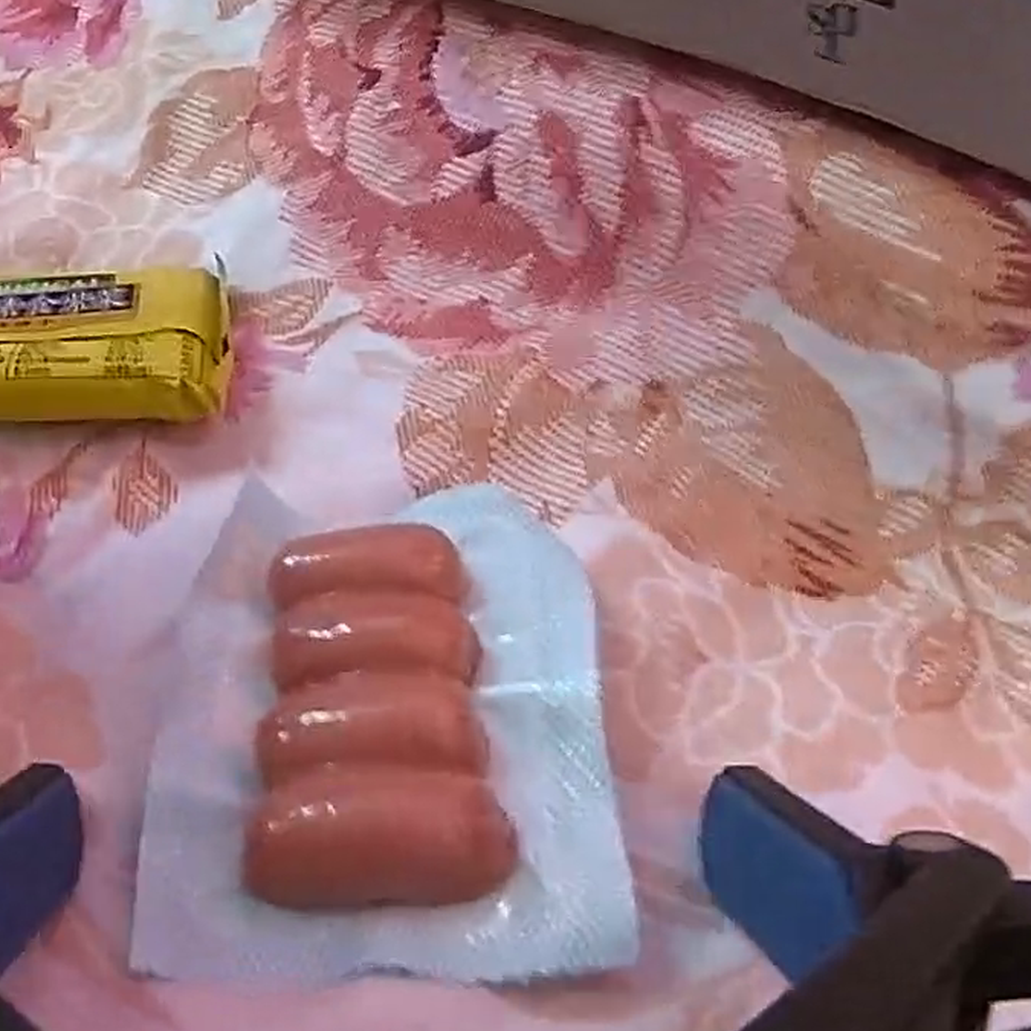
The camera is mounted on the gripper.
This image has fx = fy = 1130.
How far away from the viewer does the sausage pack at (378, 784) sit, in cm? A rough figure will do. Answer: 14 cm
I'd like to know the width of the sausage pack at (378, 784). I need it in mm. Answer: 64 mm
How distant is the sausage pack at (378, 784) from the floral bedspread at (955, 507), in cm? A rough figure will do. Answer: 12 cm
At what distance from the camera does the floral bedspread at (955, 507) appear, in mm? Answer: 192 mm
